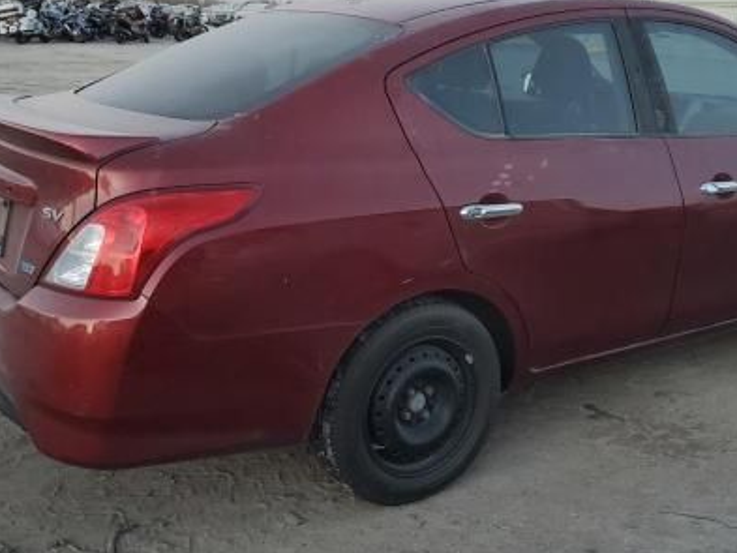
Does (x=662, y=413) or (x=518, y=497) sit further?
(x=662, y=413)

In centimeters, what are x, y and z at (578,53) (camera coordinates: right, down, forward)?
(80, -85, 354)

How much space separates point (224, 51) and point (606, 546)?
2187 mm

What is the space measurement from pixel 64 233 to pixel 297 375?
77 cm

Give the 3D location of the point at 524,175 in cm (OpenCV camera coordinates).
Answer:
(53, -35, 322)

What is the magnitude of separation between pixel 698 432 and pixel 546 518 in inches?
38.4

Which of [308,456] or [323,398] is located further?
[308,456]

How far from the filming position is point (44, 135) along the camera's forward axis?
2.80 meters

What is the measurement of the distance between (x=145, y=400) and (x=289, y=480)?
33.9 inches

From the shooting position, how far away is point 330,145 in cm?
289

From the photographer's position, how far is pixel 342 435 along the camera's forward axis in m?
3.00

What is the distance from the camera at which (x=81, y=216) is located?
2.66 m

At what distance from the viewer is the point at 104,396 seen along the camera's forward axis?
265 centimetres

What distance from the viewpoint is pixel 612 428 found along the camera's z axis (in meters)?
3.80

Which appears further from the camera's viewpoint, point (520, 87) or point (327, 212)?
point (520, 87)

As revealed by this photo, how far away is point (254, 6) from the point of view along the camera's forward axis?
477 cm

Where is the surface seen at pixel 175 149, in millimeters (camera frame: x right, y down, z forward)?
(-533, -354, 2681)

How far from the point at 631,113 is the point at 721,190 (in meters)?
0.51

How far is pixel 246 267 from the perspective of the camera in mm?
2686

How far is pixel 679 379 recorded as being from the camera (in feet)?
14.0

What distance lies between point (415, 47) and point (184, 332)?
3.99 ft
